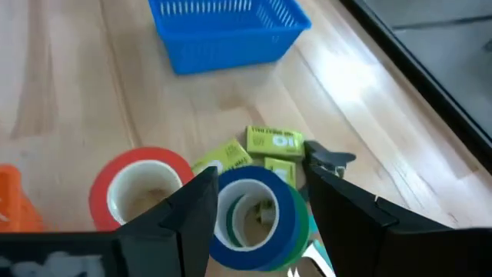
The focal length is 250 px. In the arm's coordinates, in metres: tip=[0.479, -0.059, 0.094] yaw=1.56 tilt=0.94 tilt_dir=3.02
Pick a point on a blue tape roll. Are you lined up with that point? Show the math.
Blue tape roll: pixel (254, 181)
Spot straight below the gripper: (240, 230)
Offset right in the image: about 0.002 m
Offset up in the image: about 0.019 m
Image right, in the arm's axes = (cos(yaw), sin(yaw)) = (cos(1.56), sin(1.56)) = (0.011, 1.000)
Image up, in the arm's axes = (-sin(yaw), cos(yaw)) = (-1.000, 0.011)
Move = offset right * image right + offset up * image up = 0.002 * (0.011, 1.000) + 0.019 * (-1.000, 0.011) = (-0.019, 0.002) m
Target = tip + move = (0.479, -0.059) + (-0.019, 0.002) = (0.460, -0.057) m
Distance to move = sqrt((-0.019)^2 + 0.002^2) = 0.019 m
Lined up (within 0.02 m)? 0.019 < 0.02, so yes
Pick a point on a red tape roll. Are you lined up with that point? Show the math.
Red tape roll: pixel (157, 154)
Spot straight below the gripper: (240, 230)
Offset right in the image: about -0.060 m
Offset up in the image: about 0.036 m
Image right, in the arm's axes = (cos(yaw), sin(yaw)) = (cos(1.56), sin(1.56)) = (0.011, 1.000)
Image up, in the arm's axes = (-sin(yaw), cos(yaw)) = (-1.000, 0.011)
Move = offset right * image right + offset up * image up = -0.060 * (0.011, 1.000) + 0.036 * (-1.000, 0.011) = (-0.037, -0.060) m
Target = tip + move = (0.479, -0.059) + (-0.037, -0.060) = (0.442, -0.119) m
Distance to move = sqrt((-0.037)^2 + (-0.060)^2) = 0.070 m
Lined up (within 0.02 m)? 0.070 >= 0.02, so no
